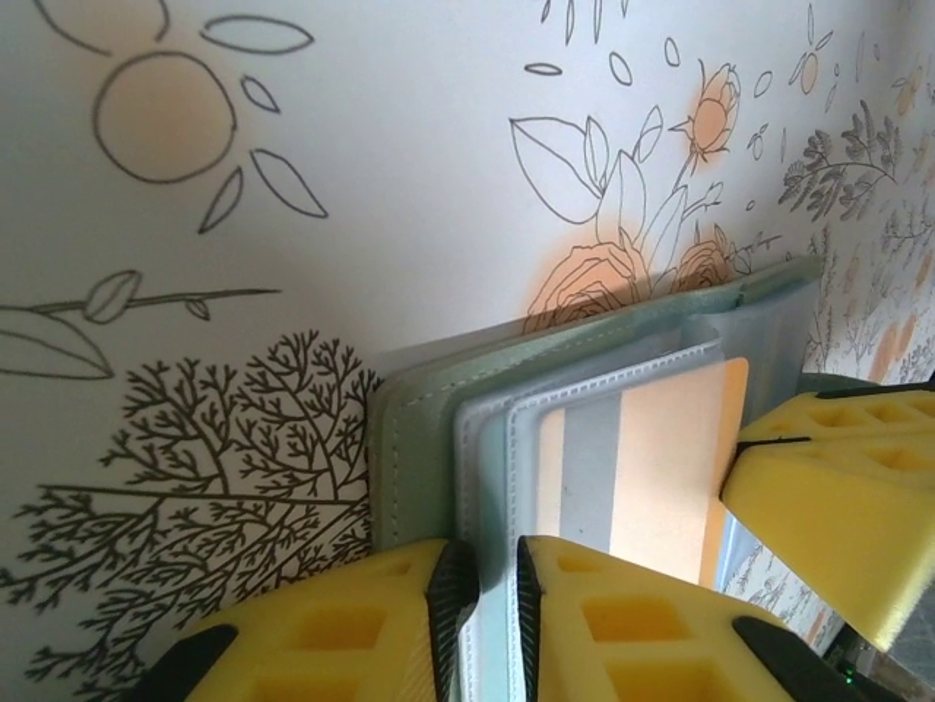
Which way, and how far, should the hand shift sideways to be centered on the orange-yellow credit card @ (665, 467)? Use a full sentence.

The arm's lateral step to align the jaws with the orange-yellow credit card @ (665, 467) is 38 mm to the right.

